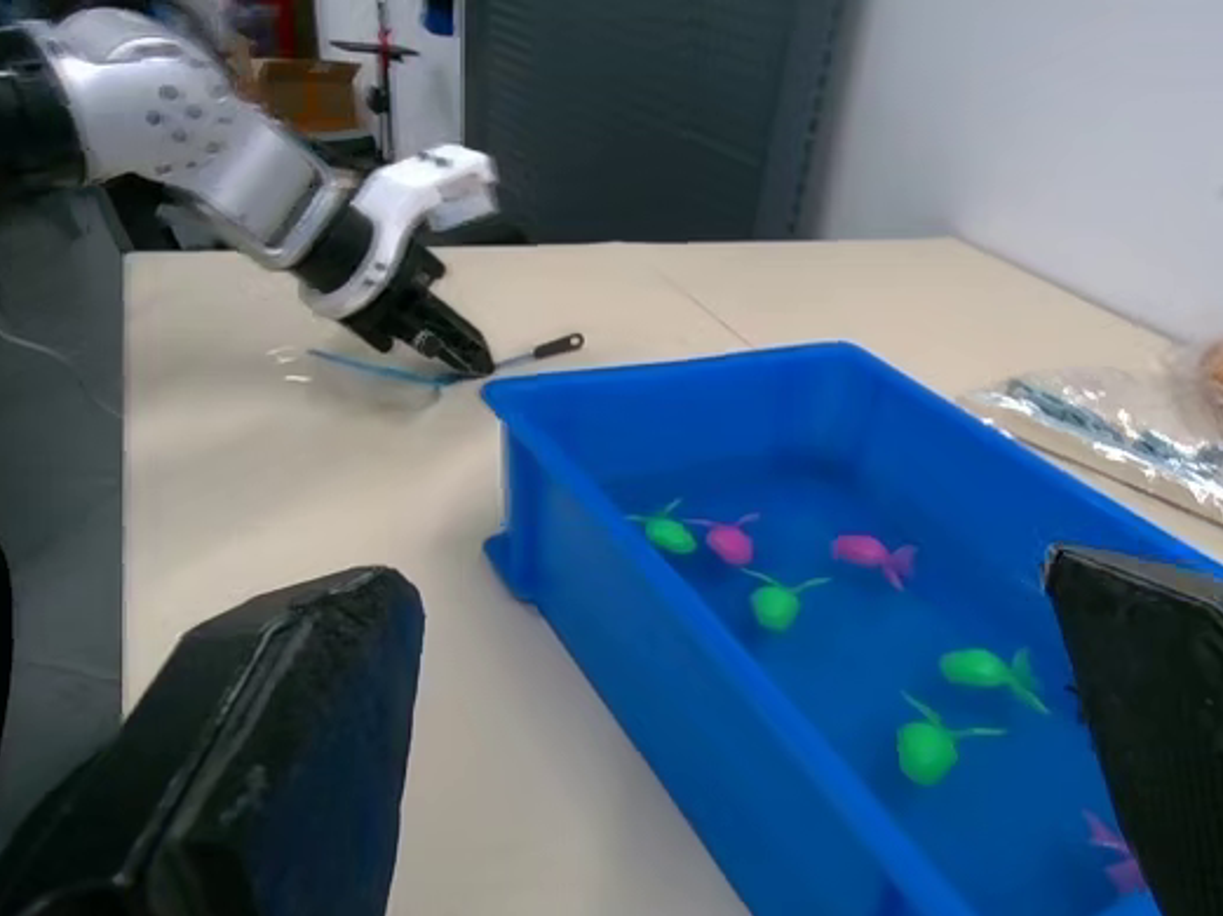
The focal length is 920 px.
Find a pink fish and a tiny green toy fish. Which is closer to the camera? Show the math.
Pink fish: at (857, 550), depth ~ 40.8 cm
Tiny green toy fish: at (965, 668), depth ~ 34.3 cm
Comparison: 34.3 < 40.8
Answer: tiny green toy fish
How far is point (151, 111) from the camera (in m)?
0.373
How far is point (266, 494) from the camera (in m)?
0.418
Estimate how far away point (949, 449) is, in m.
0.406
